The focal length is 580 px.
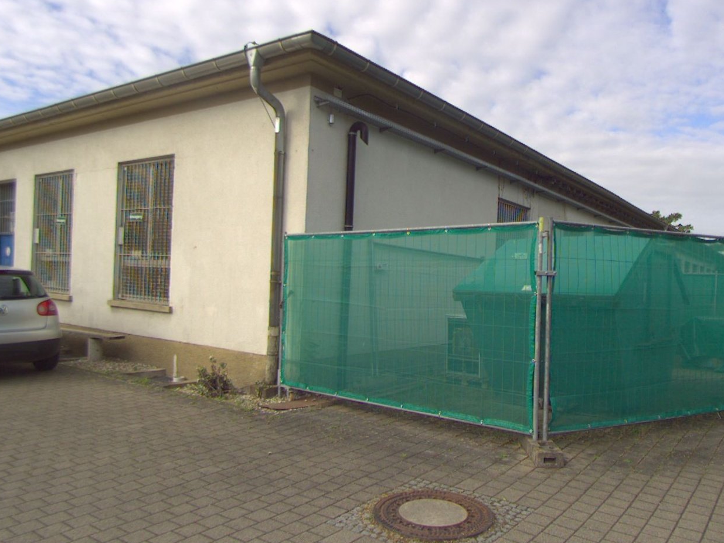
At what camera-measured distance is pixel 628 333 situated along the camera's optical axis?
214 inches

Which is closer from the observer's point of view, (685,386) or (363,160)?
(685,386)

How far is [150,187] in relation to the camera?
9548 millimetres

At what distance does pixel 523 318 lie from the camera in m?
5.07

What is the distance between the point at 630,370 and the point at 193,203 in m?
6.28

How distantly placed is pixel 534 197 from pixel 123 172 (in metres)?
8.41

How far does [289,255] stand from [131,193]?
4.16 metres

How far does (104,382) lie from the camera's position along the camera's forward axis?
24.7ft

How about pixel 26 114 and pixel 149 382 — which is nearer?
pixel 149 382

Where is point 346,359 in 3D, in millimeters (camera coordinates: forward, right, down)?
(7775, -197, 1137)

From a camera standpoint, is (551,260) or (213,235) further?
(213,235)

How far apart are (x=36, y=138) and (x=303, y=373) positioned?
8.22 meters

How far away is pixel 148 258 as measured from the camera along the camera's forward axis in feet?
31.3

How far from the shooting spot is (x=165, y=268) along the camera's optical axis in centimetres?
916

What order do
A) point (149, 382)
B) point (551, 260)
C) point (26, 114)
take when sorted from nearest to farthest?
1. point (551, 260)
2. point (149, 382)
3. point (26, 114)

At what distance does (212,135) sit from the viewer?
843 centimetres

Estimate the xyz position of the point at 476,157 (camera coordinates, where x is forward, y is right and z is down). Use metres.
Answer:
(10.54, 2.11, -2.01)

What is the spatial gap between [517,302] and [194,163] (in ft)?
18.0

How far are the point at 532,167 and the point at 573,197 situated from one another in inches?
102

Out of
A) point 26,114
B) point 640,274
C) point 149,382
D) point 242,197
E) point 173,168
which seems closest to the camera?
point 640,274

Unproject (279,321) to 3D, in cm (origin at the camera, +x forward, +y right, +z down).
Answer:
(729, -102, 60)

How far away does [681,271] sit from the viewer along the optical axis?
5741 millimetres

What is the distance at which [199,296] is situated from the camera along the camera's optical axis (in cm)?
851
